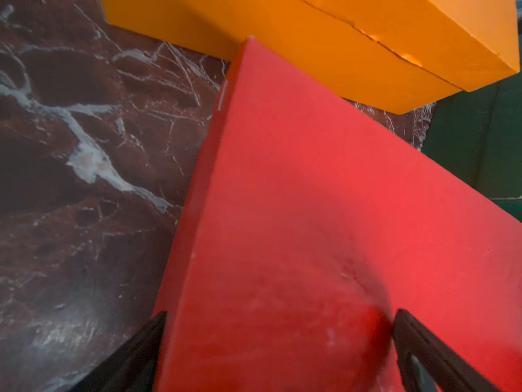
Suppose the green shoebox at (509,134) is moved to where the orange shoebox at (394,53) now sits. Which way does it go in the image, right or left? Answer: left
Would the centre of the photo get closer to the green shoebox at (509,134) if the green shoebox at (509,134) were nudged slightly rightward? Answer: no
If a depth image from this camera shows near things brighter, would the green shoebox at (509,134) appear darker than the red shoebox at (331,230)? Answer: yes
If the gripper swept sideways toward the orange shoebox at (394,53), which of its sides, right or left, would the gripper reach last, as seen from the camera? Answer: right
